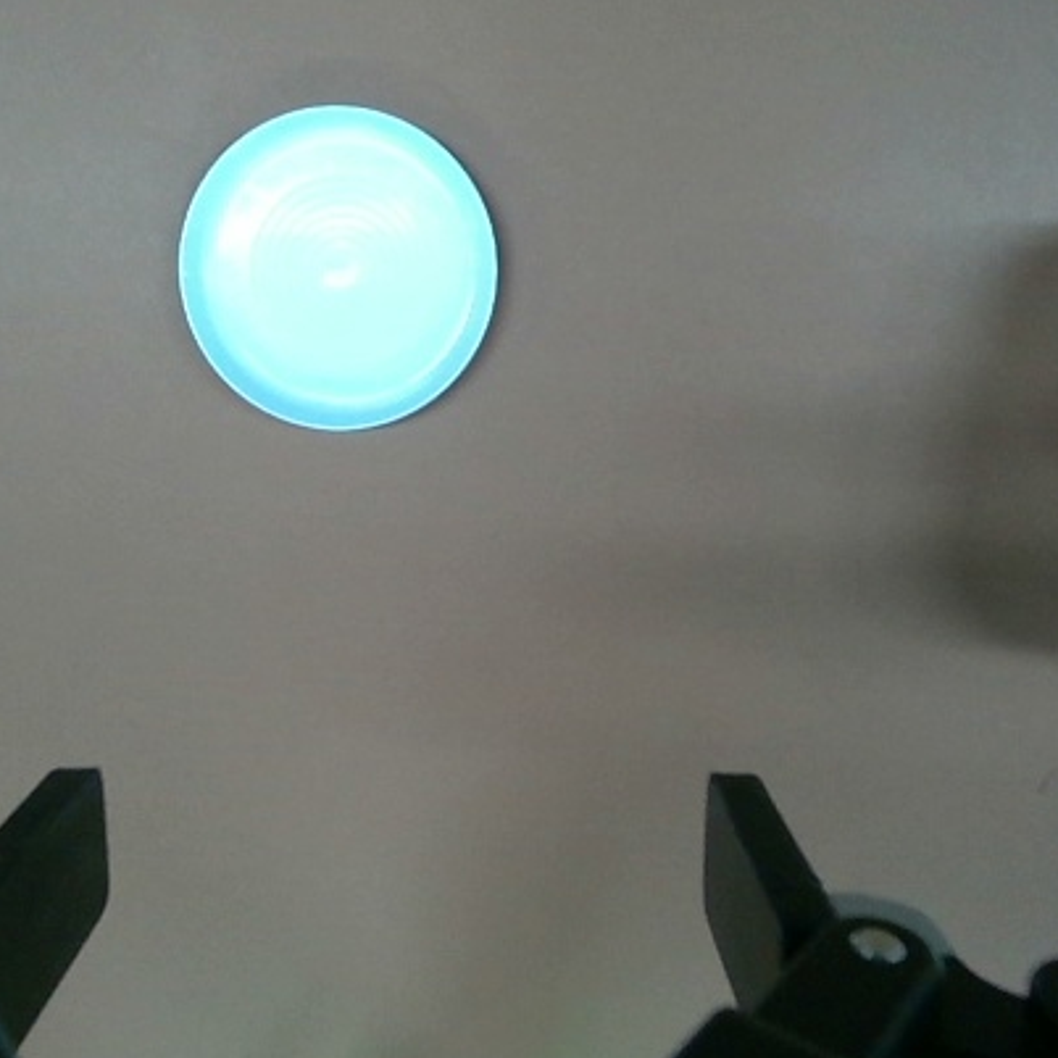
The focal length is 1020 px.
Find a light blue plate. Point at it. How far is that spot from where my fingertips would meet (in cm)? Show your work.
Where the fingertips would meet: pixel (405, 831), depth ≈ 16.4 cm
Light blue plate: pixel (335, 238), depth ≈ 59.2 cm
Forward = object depth − fingertip depth = 59.2 − 16.4 = 42.8 cm
Right of the fingertips ≈ -6.7 cm
Down from the fingertips ≈ -18.3 cm
Distance = √(forward² + right² + down²) = √(42.8² + (-6.7)² + (-18.3)²) = 47.0 cm
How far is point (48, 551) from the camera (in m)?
0.64
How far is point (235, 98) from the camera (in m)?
0.59
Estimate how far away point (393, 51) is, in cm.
58.4
